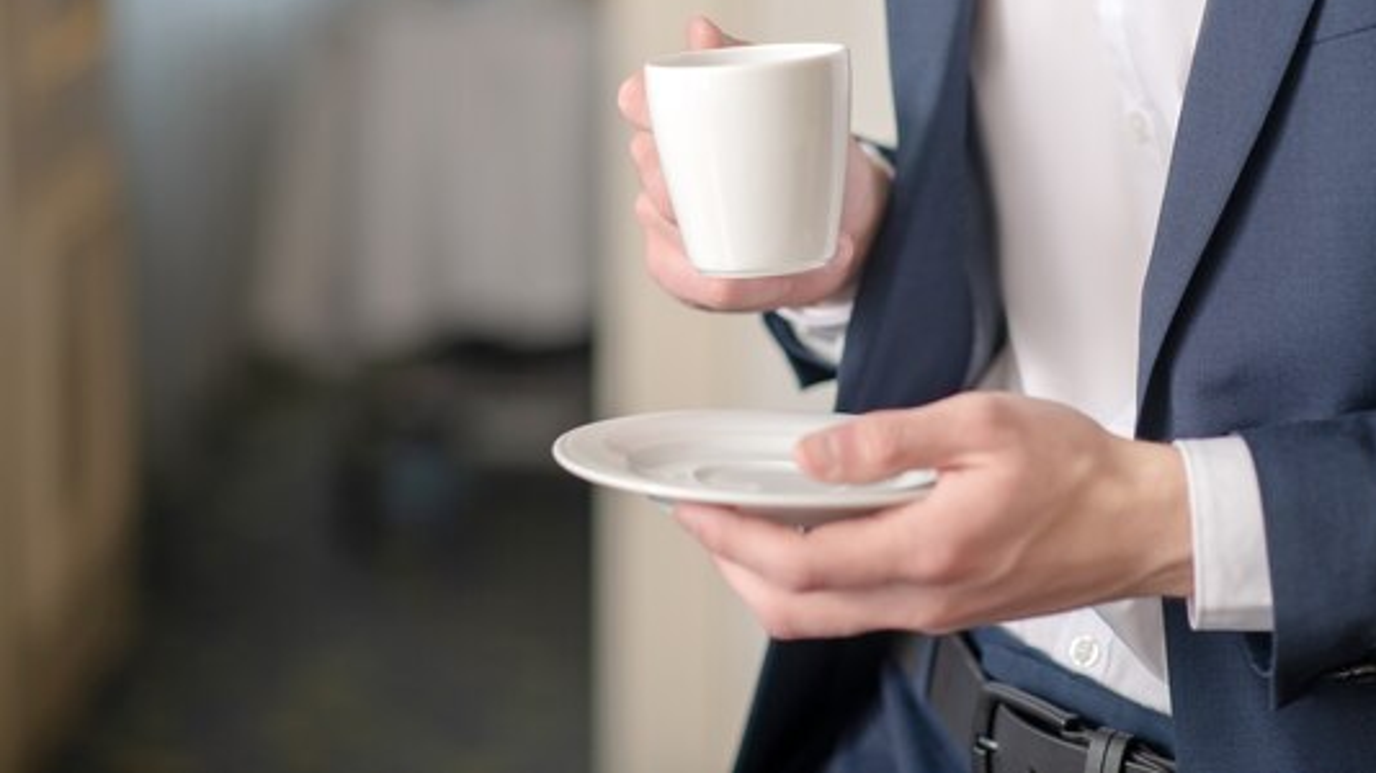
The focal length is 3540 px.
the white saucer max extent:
0.5 feet
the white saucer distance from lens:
4.5 feet
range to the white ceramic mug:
4.6 feet
